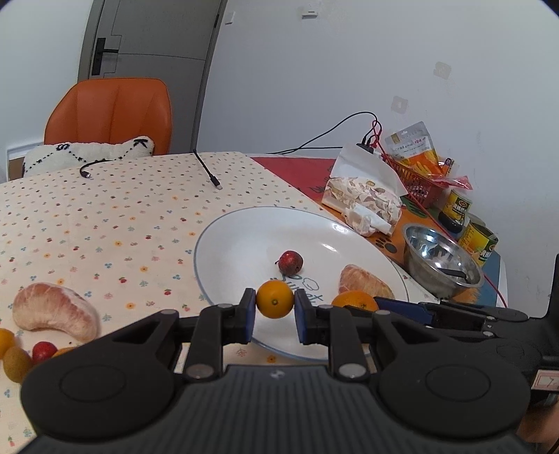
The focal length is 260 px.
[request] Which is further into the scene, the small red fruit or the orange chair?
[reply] orange chair
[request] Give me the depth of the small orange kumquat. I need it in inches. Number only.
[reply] 5.5
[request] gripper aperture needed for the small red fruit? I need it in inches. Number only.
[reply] 1.0
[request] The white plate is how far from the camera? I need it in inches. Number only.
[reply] 9.8
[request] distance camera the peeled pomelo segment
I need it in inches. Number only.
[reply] 9.1
